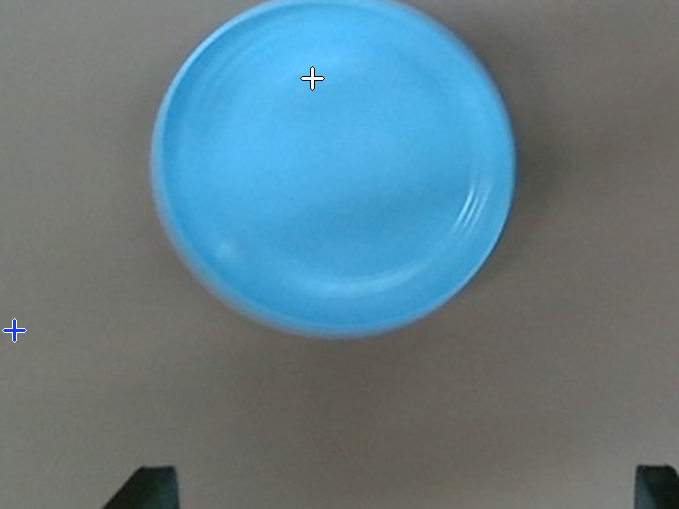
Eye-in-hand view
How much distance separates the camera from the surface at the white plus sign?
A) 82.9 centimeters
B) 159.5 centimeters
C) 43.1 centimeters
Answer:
C) 43.1 centimeters
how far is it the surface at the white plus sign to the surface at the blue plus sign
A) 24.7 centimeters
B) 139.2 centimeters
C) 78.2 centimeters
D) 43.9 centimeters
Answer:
A) 24.7 centimeters
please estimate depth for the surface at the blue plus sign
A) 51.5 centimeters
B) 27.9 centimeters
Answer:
A) 51.5 centimeters
